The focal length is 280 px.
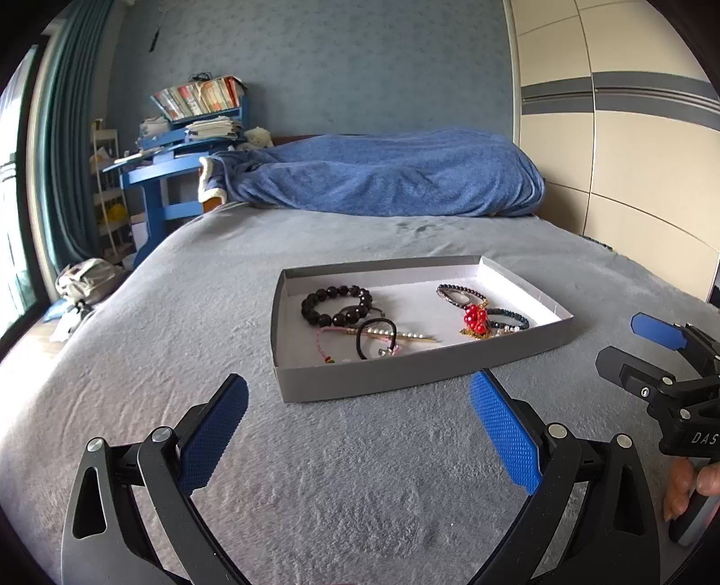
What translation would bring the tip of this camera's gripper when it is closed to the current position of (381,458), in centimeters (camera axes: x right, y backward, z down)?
(1.4, -2.0, 6.5)

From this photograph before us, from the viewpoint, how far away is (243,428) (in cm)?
16.6

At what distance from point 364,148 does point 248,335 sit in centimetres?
108.4

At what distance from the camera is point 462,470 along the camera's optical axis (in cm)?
13.8

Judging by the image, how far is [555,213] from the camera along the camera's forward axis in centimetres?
140.8

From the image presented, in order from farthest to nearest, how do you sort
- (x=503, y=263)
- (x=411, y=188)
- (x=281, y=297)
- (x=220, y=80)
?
(x=220, y=80), (x=411, y=188), (x=503, y=263), (x=281, y=297)

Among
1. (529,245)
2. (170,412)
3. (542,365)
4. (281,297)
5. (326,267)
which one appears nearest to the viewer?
(170,412)

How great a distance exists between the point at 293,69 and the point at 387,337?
6.129ft

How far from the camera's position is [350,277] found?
356 millimetres

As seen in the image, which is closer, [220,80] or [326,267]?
[326,267]

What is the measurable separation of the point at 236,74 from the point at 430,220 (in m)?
1.637

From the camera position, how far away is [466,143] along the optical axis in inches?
40.52

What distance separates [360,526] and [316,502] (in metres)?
0.028

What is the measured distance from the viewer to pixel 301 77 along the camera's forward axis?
1325 millimetres

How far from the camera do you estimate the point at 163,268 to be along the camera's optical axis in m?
0.413

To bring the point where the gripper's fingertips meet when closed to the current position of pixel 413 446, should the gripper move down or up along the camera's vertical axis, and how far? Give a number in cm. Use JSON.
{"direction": "down", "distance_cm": 6.1}

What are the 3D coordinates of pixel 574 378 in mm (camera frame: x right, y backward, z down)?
(204, -198, 77)

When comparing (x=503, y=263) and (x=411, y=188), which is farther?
(x=411, y=188)

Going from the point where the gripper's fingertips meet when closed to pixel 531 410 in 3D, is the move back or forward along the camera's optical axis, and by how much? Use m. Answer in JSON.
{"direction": "back", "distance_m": 0.054}

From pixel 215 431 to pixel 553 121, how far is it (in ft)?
6.906

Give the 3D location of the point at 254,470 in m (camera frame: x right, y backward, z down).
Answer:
(-0.064, -0.137, 0.106)

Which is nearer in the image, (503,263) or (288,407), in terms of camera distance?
(288,407)

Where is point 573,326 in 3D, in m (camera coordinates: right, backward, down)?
(0.275, -0.279, 0.037)

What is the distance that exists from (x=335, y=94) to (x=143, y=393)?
1847 mm

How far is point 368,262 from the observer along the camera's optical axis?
0.357 m

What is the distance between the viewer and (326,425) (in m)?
0.174

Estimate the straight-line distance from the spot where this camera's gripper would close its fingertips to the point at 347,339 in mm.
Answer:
133
